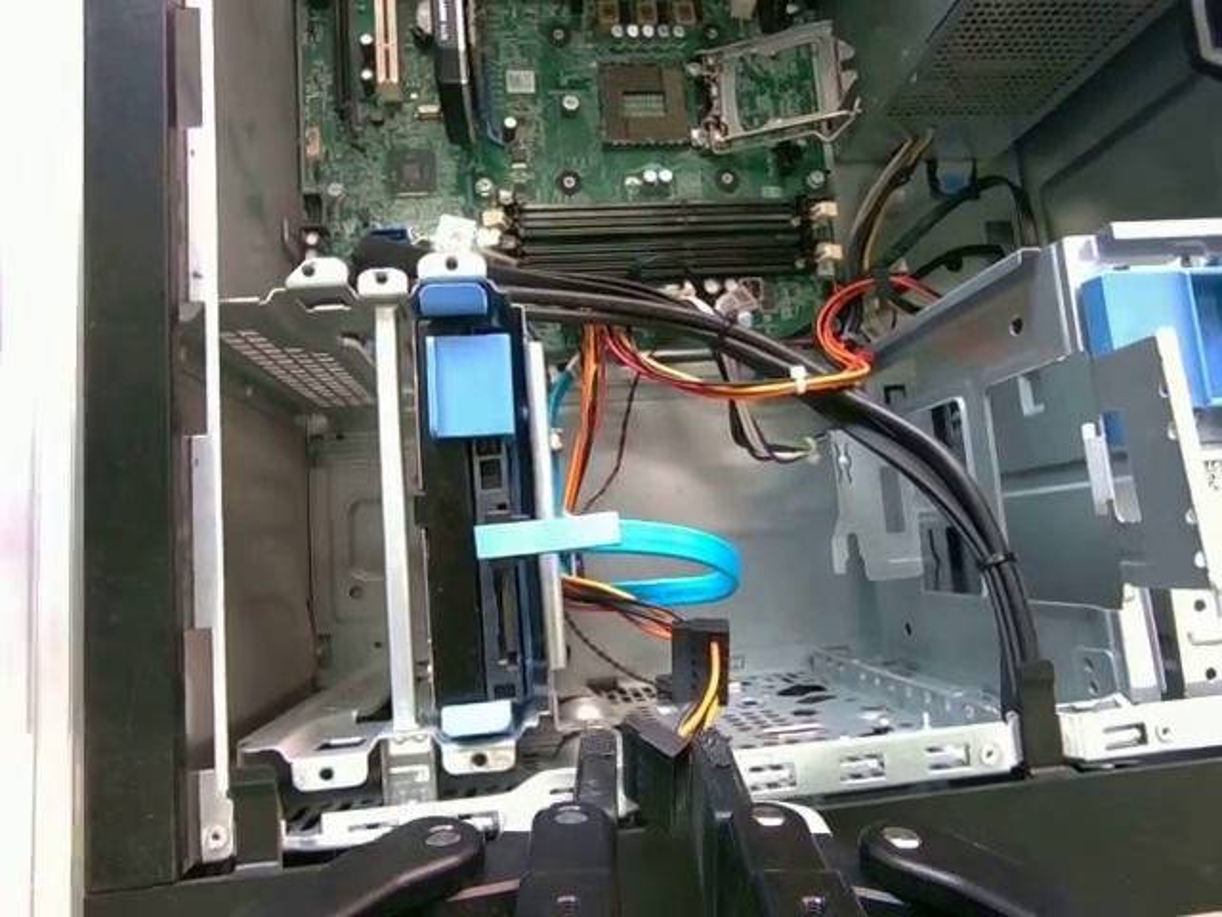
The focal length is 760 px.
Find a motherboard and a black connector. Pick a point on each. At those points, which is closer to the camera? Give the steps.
Motherboard: at (638, 138), depth ≈ 35.4 cm
Black connector: at (694, 635), depth ≈ 19.6 cm
Compare the depths: 19.6 < 35.4
Closer to the camera: black connector
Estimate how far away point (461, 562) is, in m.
0.192
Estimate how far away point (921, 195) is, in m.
0.374
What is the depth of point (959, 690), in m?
0.277
